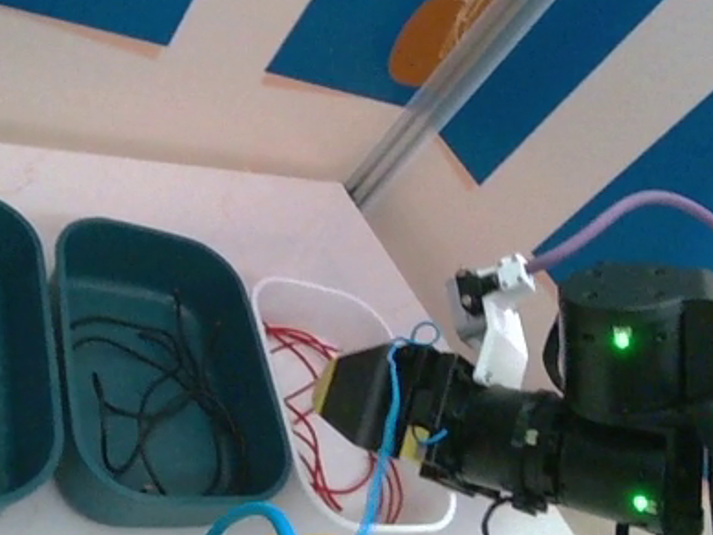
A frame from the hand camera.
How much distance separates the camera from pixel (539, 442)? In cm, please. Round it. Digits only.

37

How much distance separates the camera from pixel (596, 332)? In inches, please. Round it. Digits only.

13

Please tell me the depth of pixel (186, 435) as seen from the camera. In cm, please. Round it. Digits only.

54

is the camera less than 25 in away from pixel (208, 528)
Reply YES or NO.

YES

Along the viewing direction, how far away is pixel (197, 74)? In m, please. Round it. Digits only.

0.73

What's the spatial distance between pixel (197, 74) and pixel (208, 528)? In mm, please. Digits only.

447

